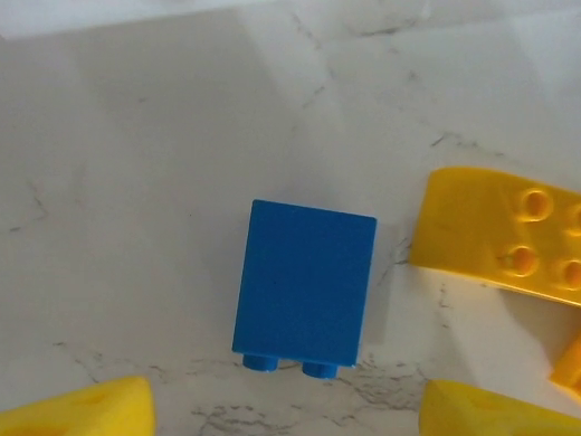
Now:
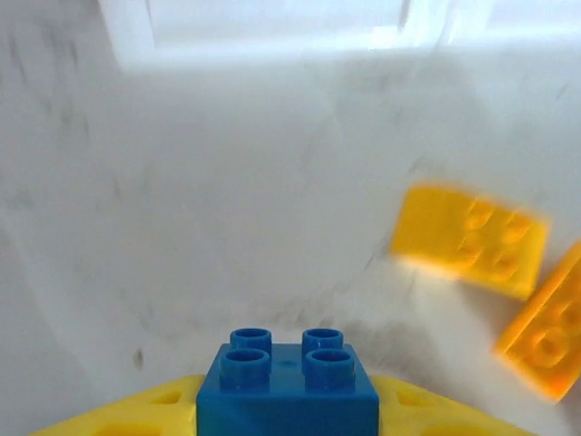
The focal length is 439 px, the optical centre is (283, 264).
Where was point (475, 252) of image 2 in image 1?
[531, 255]
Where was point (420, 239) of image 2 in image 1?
[453, 242]
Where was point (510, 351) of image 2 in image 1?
[579, 381]
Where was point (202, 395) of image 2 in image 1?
on the gripper
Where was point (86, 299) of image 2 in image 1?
[13, 352]
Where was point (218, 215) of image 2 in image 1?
[177, 226]
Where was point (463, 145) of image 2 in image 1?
[501, 105]
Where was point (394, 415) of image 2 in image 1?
on the gripper
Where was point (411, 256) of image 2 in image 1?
[442, 265]
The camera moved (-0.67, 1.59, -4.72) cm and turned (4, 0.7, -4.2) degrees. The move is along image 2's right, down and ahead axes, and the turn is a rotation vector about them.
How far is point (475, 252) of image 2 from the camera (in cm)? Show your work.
Match in image 1: (531, 255)
Lens distortion: small
With the camera's turn undone = (531, 255) rotated by (-4, -0.7, 4.2) degrees = (523, 304)
Shift in y = 304 - 252 = 52 px
Pixels from centre = 304 - 264 = 40 px
Depth = (focal length * move down - pixels from centre * move ahead) / shift = (439 * 1.59 - 40 * (-4.72)) / 52 = (698.01 - (-188.8)) / 52 = 886.81 / 52 = 17.1 cm
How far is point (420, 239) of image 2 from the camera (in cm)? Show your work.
Match in image 1: (453, 242)
Lens distortion: small
With the camera's turn undone = (453, 242) rotated by (-4, -0.7, 4.2) degrees = (447, 285)
Shift in y = 285 - 239 = 46 px
Pixels from centre = 285 - 264 = 21 px
Depth = (focal length * move down - pixels from centre * move ahead) / shift = (439 * 1.59 - 21 * (-4.72)) / 46 = (698.01 - (-99.12)) / 46 = 797.13 / 46 = 17.3 cm
